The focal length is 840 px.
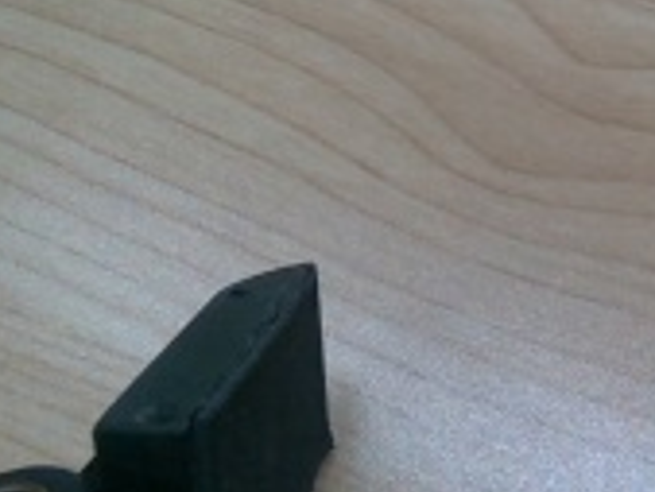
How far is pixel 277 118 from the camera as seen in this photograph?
141 millimetres

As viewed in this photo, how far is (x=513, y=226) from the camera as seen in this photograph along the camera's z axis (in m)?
0.123

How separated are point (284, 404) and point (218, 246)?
0.051 metres

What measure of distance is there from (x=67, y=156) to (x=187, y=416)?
85mm

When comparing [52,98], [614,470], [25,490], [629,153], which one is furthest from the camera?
[52,98]

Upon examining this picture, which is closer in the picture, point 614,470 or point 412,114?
point 614,470

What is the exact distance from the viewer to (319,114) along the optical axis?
0.140 meters

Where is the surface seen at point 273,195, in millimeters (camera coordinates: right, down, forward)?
(-7, -8, 133)

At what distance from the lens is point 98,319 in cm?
12.8

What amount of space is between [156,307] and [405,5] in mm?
66

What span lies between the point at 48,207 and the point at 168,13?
0.134 feet

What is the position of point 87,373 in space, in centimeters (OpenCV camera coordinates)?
(-3.2, 1.8, 12.4)

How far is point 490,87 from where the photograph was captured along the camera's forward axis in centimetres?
13.7

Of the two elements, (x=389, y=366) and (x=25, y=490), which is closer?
(x=25, y=490)

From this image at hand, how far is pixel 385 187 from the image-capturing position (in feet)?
0.428

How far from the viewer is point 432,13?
147 mm

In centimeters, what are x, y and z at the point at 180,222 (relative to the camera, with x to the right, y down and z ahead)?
(-2.1, -0.3, 13.4)

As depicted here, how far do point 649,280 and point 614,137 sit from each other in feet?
0.085

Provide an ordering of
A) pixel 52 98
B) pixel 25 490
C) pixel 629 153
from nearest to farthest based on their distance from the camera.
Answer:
1. pixel 25 490
2. pixel 629 153
3. pixel 52 98

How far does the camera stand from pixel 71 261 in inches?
5.27

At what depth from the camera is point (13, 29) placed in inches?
6.30

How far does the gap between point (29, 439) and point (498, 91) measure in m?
0.085

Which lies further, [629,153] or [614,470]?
[629,153]
